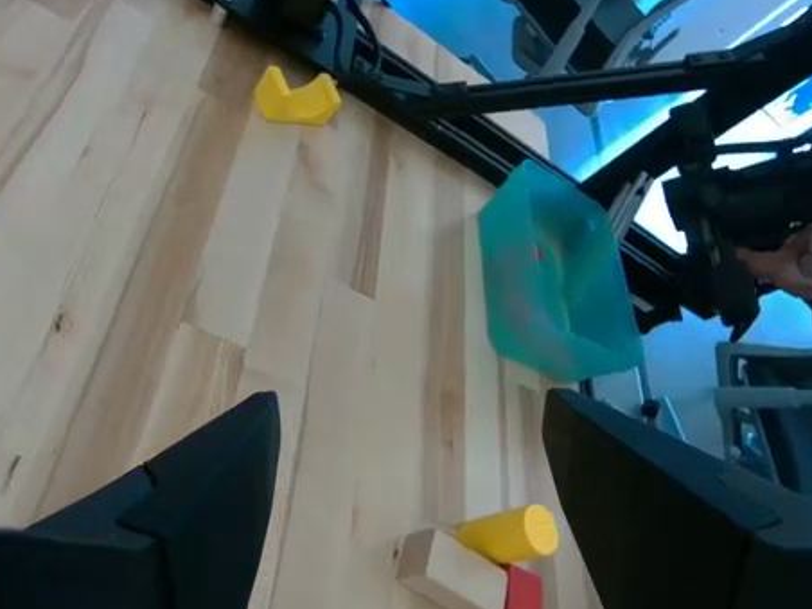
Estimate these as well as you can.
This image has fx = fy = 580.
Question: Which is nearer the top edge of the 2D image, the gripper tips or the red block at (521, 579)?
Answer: the gripper tips

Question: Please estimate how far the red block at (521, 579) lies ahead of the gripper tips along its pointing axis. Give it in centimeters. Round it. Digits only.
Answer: 19

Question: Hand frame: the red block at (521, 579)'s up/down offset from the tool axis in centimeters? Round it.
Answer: down: 22

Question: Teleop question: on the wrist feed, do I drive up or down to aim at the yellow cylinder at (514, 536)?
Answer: down

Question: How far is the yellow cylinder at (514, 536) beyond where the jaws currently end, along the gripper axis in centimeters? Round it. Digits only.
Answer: 18

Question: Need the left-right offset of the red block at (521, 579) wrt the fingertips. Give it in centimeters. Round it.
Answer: right: 9

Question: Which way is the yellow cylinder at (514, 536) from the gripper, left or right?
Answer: right

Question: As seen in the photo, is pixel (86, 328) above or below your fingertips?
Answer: above

